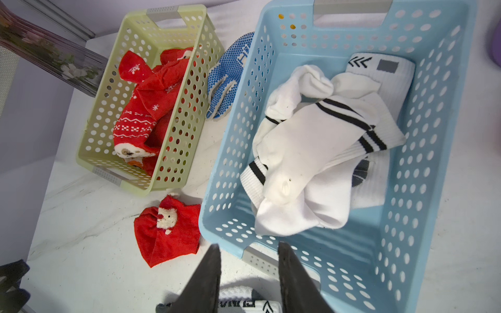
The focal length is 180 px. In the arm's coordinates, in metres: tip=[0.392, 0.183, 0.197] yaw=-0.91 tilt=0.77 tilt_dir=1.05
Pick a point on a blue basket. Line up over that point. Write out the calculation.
Blue basket: at (368, 259)
Spot straight below the gripper: (283, 225)
Error right in the image: about 0.093 m
Error up in the image: about -0.038 m
Image right, in the arm's axes = (cos(yaw), sin(yaw)) = (cos(-0.91), sin(-0.91)) = (0.614, -0.790)
Image up, in the arm's axes = (-sin(yaw), cos(yaw)) = (0.790, 0.614)
Move = error right * image right + error up * image up = 0.093 * (0.614, -0.790) + (-0.038) * (0.790, 0.614) = (0.027, -0.097) m
Target = tip + move = (0.392, 0.183) + (0.027, -0.097) = (0.419, 0.086) m
Length of the move = sqrt(0.027^2 + (-0.097)^2) = 0.101 m
Lined up already (within 0.02 m)? 0.101 >= 0.02, so no
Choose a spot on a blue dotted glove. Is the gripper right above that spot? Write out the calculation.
Blue dotted glove: at (225, 74)
Spot straight below the gripper: (283, 225)
Error right in the image: about -0.105 m
Error up in the image: about 0.238 m
Image right, in the arm's axes = (cos(yaw), sin(yaw)) = (cos(-0.91), sin(-0.91)) = (0.614, -0.790)
Image up, in the arm's axes = (-sin(yaw), cos(yaw)) = (0.790, 0.614)
Move = error right * image right + error up * image up = -0.105 * (0.614, -0.790) + 0.238 * (0.790, 0.614) = (0.124, 0.229) m
Target = tip + move = (0.392, 0.183) + (0.124, 0.229) = (0.516, 0.412) m
Length of the move = sqrt(0.124^2 + 0.229^2) = 0.260 m
Lined up (within 0.02 m)? 0.260 >= 0.02, so no
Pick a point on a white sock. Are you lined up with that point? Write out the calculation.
White sock: at (300, 146)
Spot straight below the gripper: (283, 225)
Error right in the image: about 0.025 m
Error up in the image: about 0.082 m
Image right, in the arm's axes = (cos(yaw), sin(yaw)) = (cos(-0.91), sin(-0.91)) = (0.614, -0.790)
Image up, in the arm's axes = (-sin(yaw), cos(yaw)) = (0.790, 0.614)
Move = error right * image right + error up * image up = 0.025 * (0.614, -0.790) + 0.082 * (0.790, 0.614) = (0.080, 0.031) m
Target = tip + move = (0.392, 0.183) + (0.080, 0.031) = (0.472, 0.214) m
Length of the move = sqrt(0.080^2 + 0.031^2) = 0.086 m
Lined up (within 0.02 m)? 0.086 >= 0.02, so no
